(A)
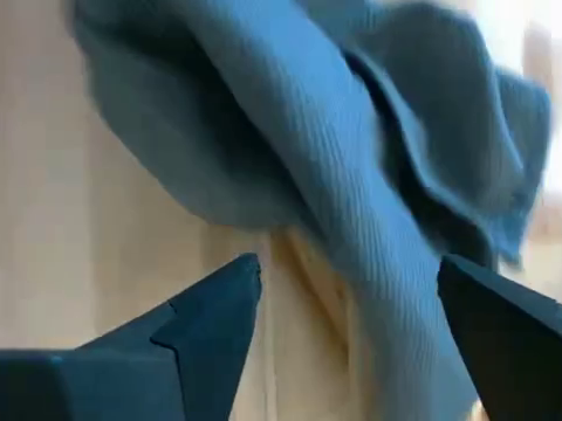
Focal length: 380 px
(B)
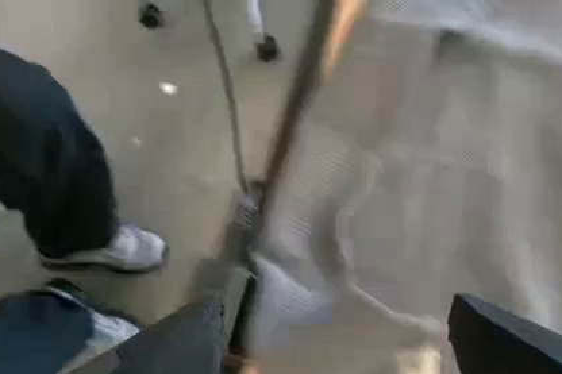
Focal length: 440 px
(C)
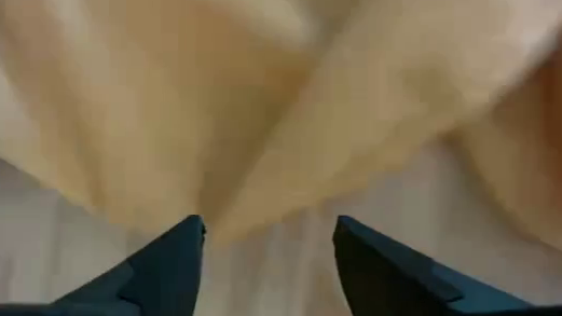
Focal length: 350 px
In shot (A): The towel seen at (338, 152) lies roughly 6.8cm from the fingertips.
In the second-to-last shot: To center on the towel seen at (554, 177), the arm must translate right.
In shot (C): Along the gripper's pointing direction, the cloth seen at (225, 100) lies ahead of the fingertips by 8.5cm.
